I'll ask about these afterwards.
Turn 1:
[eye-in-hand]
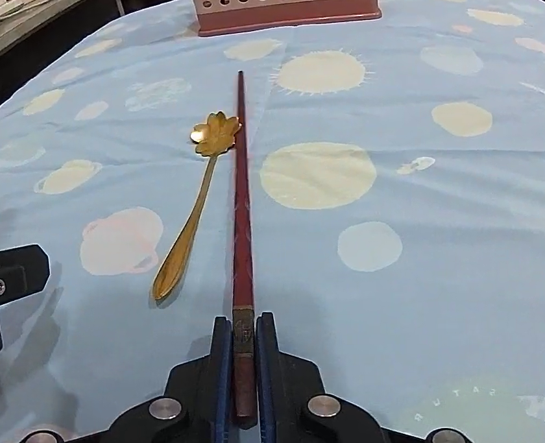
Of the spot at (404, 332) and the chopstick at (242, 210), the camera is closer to the spot at (404, 332).
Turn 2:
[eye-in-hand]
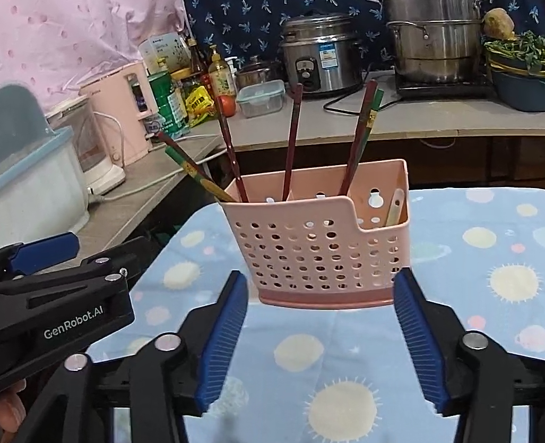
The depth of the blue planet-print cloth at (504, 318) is 26.8cm.
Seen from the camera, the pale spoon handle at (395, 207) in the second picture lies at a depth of 32.7cm.
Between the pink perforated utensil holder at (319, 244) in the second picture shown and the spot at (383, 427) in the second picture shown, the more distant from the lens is the pink perforated utensil holder at (319, 244) in the second picture shown.
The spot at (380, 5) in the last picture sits 94.4cm from the camera.
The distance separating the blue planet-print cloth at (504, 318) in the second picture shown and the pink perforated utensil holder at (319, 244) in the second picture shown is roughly 21.4cm.
